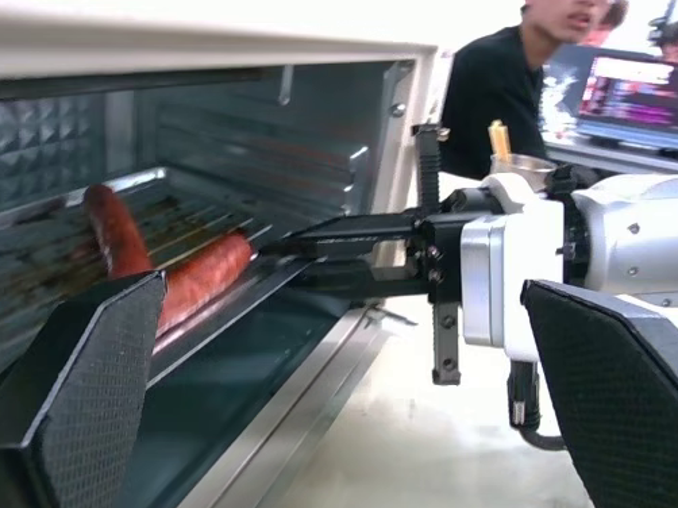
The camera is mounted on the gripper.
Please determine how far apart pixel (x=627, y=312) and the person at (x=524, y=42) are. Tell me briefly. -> It's about 44.3 in.
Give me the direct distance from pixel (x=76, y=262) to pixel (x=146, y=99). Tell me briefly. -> Close to 6.7 in.
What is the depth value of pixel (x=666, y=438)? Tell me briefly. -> Roughly 2.6 in.
